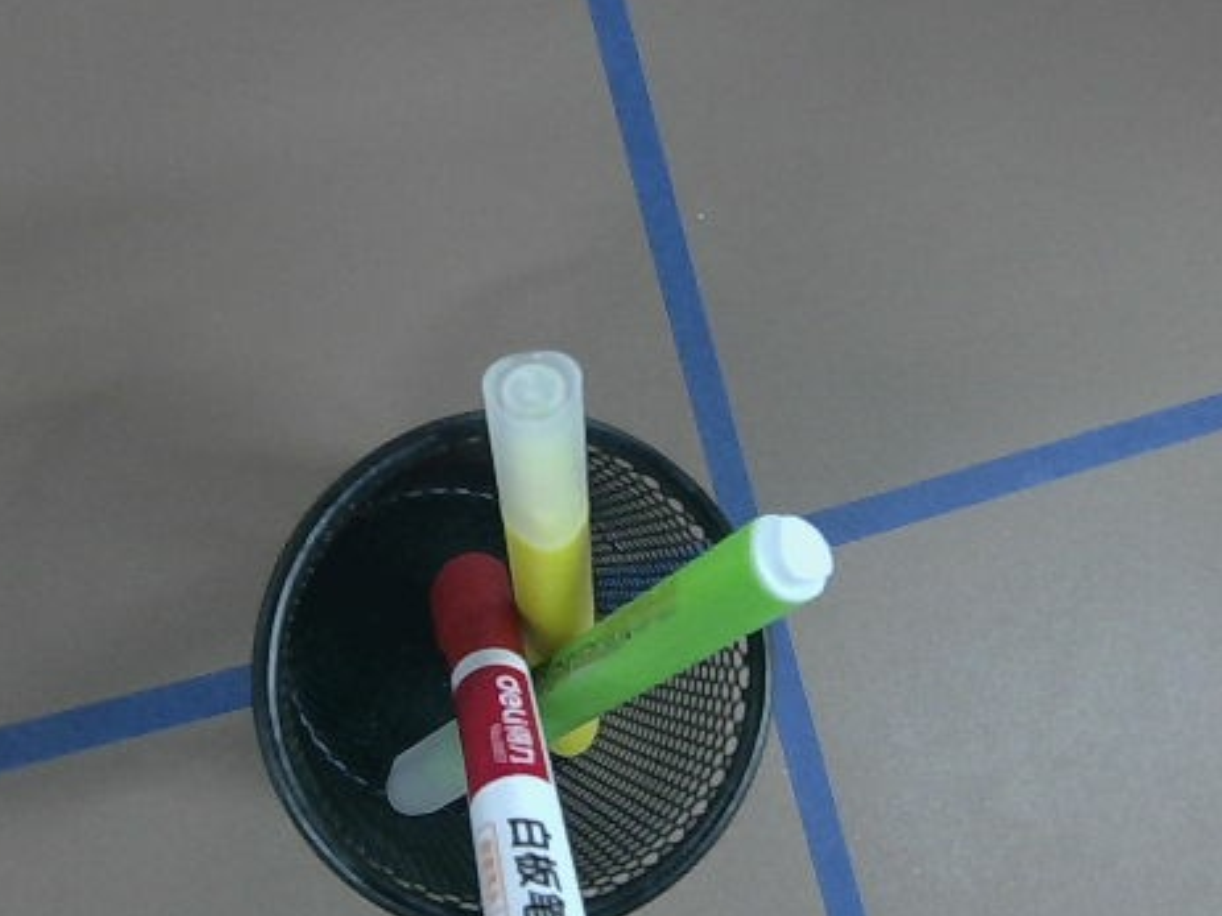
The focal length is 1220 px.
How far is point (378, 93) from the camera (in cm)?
30.6
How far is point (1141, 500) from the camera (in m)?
0.339
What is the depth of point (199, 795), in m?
0.287
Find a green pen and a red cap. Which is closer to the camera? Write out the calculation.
Green pen: pixel (766, 568), depth ≈ 17.7 cm
Red cap: pixel (473, 608), depth ≈ 23.0 cm
Comparison: 17.7 < 23.0
Answer: green pen
